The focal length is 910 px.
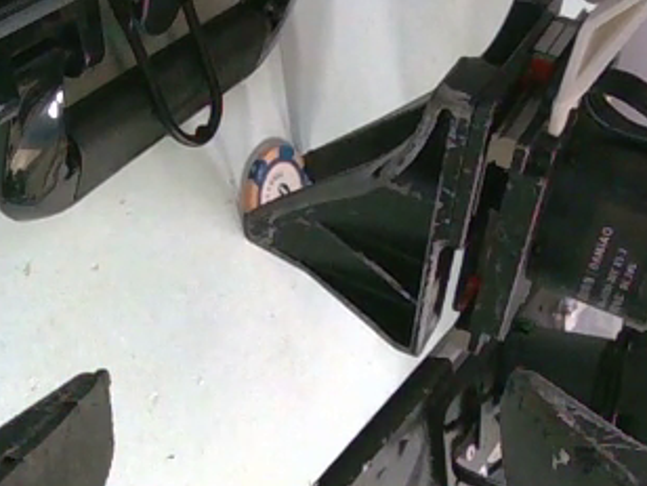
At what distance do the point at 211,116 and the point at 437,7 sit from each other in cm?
21.3

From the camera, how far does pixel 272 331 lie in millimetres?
357

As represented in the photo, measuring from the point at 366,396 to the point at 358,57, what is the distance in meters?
0.158

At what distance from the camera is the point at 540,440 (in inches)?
4.81

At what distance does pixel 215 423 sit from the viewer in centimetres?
33.1

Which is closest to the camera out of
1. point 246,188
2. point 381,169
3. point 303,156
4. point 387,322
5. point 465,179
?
point 465,179

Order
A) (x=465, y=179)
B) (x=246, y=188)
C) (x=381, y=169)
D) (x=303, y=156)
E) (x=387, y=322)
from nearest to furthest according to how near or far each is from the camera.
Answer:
(x=465, y=179) → (x=381, y=169) → (x=387, y=322) → (x=246, y=188) → (x=303, y=156)

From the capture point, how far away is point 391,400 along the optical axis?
46.8cm

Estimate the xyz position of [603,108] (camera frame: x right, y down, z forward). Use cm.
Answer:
(8.3, -4.0, 27.1)

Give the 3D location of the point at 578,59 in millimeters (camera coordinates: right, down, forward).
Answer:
(68, -49, 244)

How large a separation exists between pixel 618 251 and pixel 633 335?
0.932 ft

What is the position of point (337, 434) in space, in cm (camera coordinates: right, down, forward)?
(0.6, 8.8, 41.1)

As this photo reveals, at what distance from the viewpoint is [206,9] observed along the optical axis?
298mm

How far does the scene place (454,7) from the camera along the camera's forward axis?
46.7 cm

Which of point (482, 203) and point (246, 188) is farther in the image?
point (246, 188)

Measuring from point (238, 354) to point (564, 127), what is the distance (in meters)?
0.154

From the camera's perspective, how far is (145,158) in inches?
11.26

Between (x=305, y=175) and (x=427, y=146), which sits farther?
(x=305, y=175)

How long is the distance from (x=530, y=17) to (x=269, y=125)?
109 millimetres

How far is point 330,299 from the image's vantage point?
393 mm

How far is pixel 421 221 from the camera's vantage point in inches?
11.25

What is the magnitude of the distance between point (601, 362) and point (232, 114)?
30.0cm

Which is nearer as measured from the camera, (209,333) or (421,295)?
(421,295)
